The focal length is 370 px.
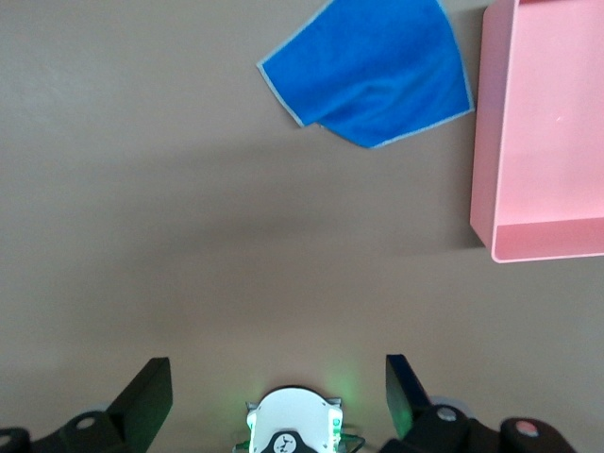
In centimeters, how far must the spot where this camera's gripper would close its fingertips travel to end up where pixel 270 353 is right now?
53.7

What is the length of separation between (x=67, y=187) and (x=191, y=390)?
0.435 metres

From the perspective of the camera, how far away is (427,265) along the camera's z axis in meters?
0.591

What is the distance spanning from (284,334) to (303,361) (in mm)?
70

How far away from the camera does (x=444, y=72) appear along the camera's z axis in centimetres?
48.0

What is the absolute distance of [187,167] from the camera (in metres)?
0.546

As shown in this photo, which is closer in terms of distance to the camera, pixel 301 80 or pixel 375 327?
pixel 301 80

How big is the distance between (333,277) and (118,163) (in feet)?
1.244

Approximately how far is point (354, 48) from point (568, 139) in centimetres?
32.7

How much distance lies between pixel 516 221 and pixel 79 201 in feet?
2.234

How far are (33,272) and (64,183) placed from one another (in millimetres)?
185

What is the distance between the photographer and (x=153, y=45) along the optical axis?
48.5cm

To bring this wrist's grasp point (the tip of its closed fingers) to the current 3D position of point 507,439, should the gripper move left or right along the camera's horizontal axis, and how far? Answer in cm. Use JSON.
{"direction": "right", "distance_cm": 6.4}

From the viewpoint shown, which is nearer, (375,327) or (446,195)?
(446,195)

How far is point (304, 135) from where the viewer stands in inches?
20.57

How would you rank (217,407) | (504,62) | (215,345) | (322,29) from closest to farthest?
(504,62) < (322,29) < (215,345) < (217,407)

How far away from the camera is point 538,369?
66.0 centimetres

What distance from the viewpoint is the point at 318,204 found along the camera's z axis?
0.560 meters

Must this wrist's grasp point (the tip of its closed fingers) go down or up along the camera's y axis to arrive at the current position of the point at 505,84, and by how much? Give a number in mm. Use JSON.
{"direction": "up", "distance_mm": 220}

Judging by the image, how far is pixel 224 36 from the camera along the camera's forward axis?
18.81 inches

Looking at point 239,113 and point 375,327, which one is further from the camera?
point 375,327

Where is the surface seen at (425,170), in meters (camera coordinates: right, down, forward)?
(0.177, -0.084, 0.534)

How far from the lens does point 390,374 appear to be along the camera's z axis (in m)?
0.142

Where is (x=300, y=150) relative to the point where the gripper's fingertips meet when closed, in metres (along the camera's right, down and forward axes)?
(0.006, -0.172, 0.367)

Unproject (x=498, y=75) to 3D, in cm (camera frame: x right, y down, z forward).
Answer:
(22.6, -17.8, 42.1)

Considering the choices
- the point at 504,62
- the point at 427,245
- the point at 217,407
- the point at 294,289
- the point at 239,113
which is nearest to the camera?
the point at 504,62

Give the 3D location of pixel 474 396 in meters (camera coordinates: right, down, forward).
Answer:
(0.324, 0.322, 0.689)
